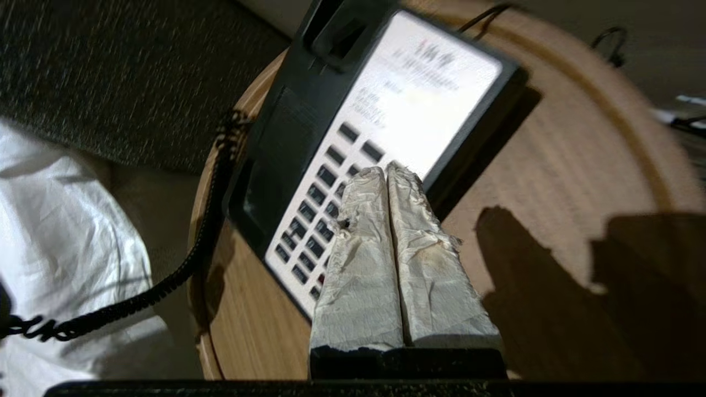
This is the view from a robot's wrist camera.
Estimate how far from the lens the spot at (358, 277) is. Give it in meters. 0.080m
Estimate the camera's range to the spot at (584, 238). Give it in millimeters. 198mm
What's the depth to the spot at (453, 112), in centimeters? 19.0cm
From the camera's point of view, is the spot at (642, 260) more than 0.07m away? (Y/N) Y
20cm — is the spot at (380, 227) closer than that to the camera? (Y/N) Y
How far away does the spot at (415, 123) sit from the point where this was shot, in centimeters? 20.2cm
